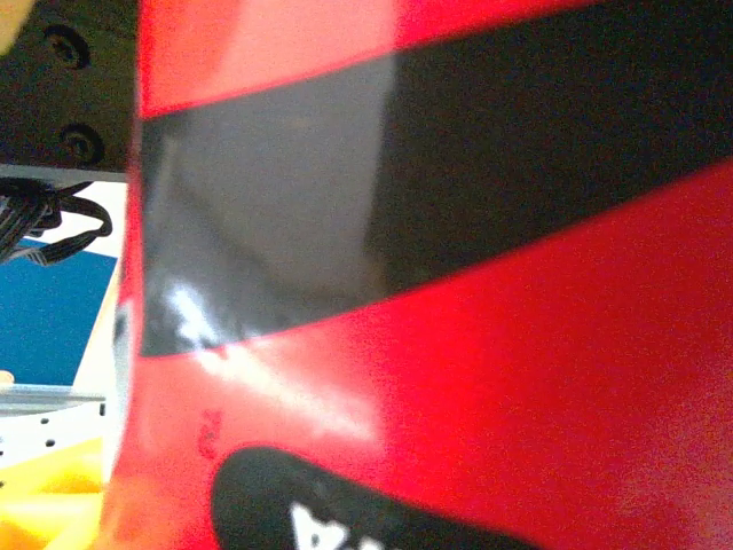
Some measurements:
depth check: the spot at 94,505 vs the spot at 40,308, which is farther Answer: the spot at 40,308
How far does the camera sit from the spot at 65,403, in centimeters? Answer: around 58.4 cm
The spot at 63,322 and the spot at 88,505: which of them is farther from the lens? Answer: the spot at 63,322
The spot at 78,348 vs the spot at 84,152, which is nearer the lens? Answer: the spot at 84,152
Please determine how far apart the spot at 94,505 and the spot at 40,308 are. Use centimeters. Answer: around 60.5 cm
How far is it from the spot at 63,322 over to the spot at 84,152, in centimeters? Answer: around 61.5 cm
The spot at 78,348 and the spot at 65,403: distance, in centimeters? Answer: around 7.2 cm
